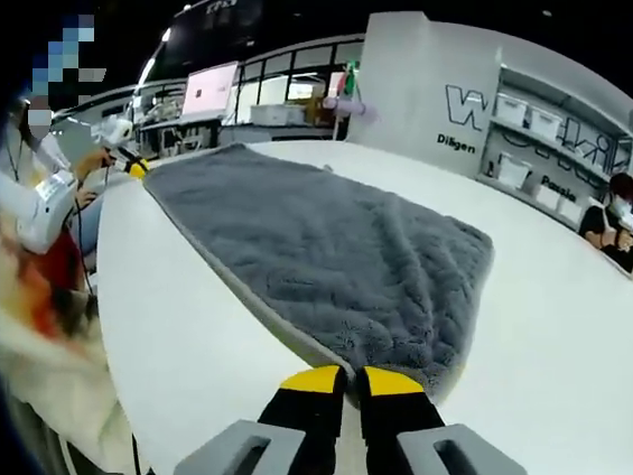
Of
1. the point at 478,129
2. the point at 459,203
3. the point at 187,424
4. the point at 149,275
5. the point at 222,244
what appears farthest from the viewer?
the point at 478,129

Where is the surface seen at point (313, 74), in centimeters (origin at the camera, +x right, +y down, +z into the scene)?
(-16.9, -312.5, 376.7)

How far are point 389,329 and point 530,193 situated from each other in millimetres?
2616

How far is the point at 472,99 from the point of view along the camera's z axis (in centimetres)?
187.4

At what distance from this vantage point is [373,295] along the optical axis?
0.166 metres

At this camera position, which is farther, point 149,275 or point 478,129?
point 478,129

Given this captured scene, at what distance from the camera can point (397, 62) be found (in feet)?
7.206

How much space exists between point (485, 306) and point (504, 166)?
2.196 m

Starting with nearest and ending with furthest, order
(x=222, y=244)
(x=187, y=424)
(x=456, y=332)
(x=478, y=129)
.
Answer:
(x=187, y=424), (x=456, y=332), (x=222, y=244), (x=478, y=129)

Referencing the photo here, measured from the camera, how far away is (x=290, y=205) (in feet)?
0.996

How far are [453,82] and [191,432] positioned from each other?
10.095 feet

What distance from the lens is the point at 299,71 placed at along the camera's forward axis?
3.935 metres

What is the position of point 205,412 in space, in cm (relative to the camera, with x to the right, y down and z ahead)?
(-5.7, 8.1, 8.2)

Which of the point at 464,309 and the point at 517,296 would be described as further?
the point at 517,296

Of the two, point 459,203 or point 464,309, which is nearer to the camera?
point 464,309

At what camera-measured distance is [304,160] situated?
0.614 meters

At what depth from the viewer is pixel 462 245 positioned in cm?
24.0

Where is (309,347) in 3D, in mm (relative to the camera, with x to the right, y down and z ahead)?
(-5, 63, 125)

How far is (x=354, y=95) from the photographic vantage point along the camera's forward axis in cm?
236.7

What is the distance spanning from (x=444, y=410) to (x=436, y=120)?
9.531 ft

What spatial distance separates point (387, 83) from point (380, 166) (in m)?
2.485

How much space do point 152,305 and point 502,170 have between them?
2.396 meters

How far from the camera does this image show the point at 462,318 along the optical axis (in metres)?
0.142
